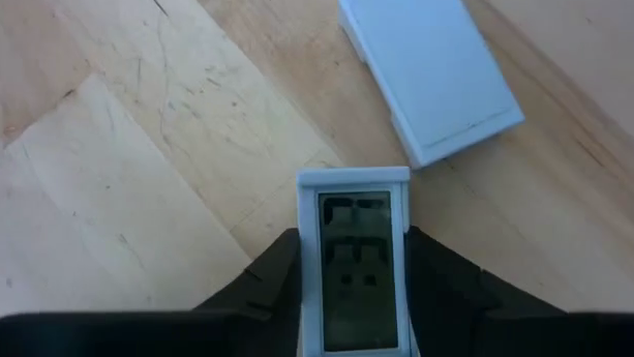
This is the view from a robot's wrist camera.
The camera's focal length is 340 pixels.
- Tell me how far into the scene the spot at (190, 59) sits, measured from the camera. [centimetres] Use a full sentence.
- The depth of the spot at (190, 59) is 11.4 cm.
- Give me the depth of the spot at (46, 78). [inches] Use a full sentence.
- The spot at (46, 78) appears at a camera distance of 4.6 in.
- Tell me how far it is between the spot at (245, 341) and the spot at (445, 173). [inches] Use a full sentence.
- Measured point to point, the spot at (245, 341) and the spot at (445, 173) are 3.3 in apart.
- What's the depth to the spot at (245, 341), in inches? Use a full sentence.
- The range from the camera to the spot at (245, 341) is 1.8 in.
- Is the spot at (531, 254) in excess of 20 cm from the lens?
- nope
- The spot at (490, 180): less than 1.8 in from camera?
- nope
